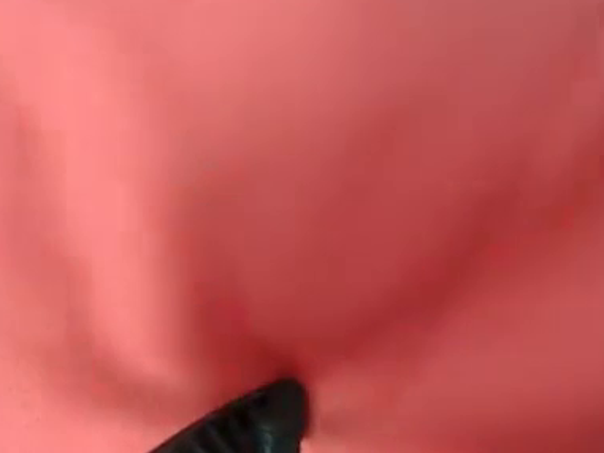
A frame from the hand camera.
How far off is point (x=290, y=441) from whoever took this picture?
I'd say 11.6 cm.

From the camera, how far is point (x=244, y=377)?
Looks like 12.9 cm.

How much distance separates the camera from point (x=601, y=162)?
10.0 cm, roughly.

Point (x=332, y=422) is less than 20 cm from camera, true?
Yes.

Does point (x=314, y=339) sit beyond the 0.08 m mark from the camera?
Yes.

